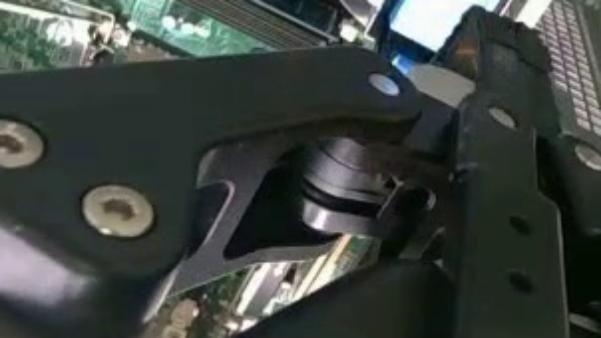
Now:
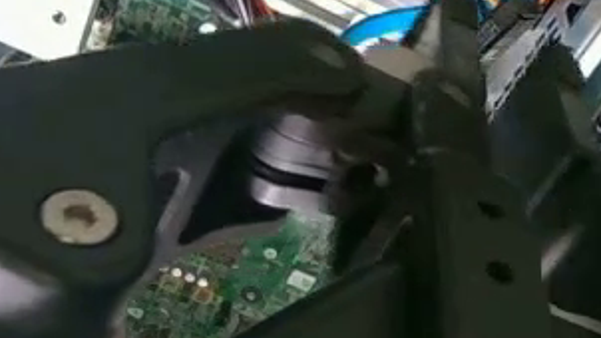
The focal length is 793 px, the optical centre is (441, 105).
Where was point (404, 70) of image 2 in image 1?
moved
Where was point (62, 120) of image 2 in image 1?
on the gripper
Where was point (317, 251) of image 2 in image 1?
hidden
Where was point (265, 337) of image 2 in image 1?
on the gripper
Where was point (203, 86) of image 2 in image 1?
on the gripper
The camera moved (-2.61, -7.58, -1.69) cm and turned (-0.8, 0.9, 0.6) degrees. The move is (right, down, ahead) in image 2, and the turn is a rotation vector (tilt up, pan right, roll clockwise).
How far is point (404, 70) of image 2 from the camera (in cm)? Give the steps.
Match in image 1: it moved, so can't triangulate
Depth by eye ≈ 12.7 cm
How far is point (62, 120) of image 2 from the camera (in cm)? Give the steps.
Match in image 1: it moves with the camera, so can't triangulate
Depth by eye ≈ 7.8 cm
